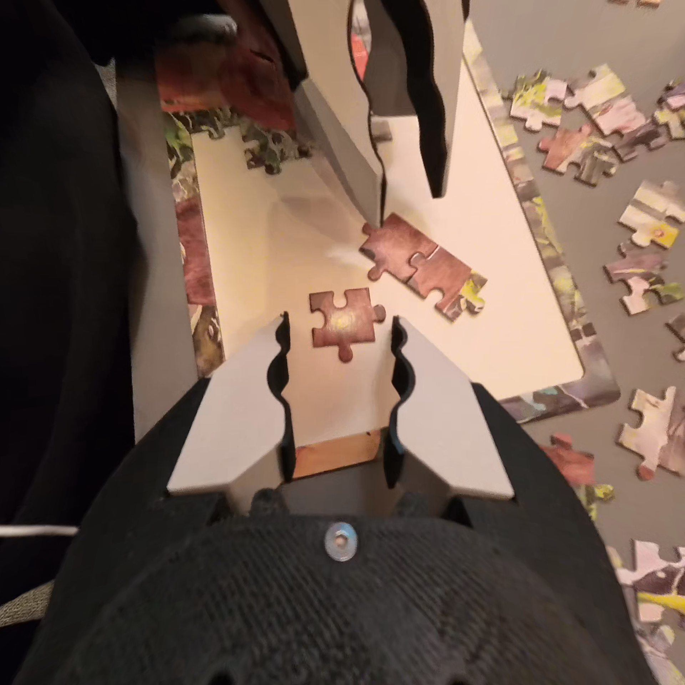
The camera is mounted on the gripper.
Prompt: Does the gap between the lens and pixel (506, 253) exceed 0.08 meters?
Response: yep

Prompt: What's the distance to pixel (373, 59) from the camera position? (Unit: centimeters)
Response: ~14.6 centimeters

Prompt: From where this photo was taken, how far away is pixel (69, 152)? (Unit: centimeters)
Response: ~14.7 centimeters

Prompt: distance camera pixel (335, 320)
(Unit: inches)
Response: ~6.3 inches

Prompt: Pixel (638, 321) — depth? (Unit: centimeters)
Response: ~15.8 centimeters

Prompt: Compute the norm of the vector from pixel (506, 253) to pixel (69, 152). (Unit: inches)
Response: ~9.5 inches

